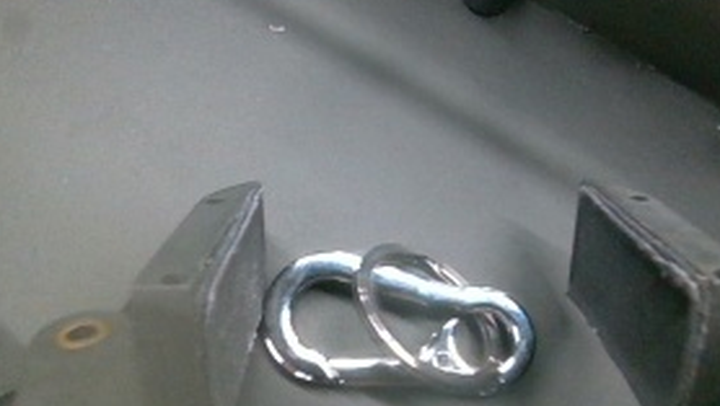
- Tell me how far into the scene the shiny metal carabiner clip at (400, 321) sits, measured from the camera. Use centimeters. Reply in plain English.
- The shiny metal carabiner clip at (400, 321) sits about 10.9 centimetres away.
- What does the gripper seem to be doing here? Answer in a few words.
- Lining up to grasp a metal clip
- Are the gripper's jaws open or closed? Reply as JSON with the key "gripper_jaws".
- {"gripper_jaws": "open"}
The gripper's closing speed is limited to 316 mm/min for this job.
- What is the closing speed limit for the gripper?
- The gripper's closing speed is limited to 316 mm/min.
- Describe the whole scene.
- A shiny silver carabiner with a metal ring looped through it lies on a plain grey surface. Two gripper jaws stand on either side of it, and a dark object is partly visible in the top right corner.
